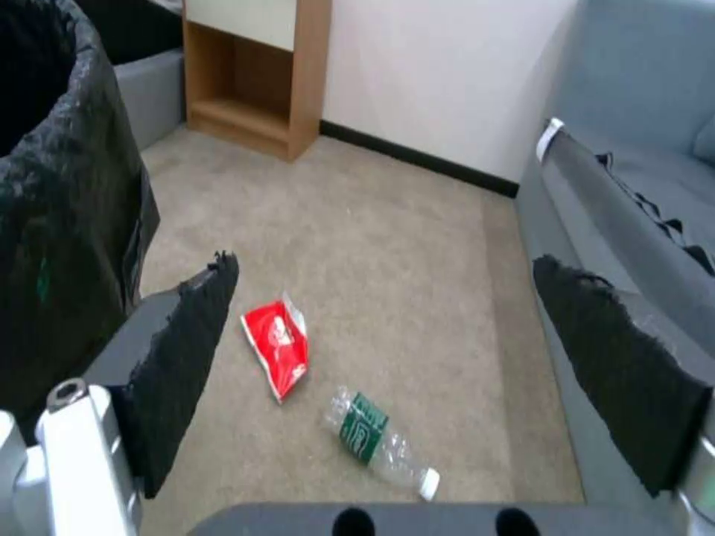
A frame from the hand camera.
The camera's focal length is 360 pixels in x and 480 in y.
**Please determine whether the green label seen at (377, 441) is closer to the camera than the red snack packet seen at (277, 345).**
yes

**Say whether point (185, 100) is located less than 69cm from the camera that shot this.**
no

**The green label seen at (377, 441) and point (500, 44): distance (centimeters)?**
115.3cm

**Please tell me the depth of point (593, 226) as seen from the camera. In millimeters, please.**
687mm

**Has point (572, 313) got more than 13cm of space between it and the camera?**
no

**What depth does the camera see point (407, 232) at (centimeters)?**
107.2cm

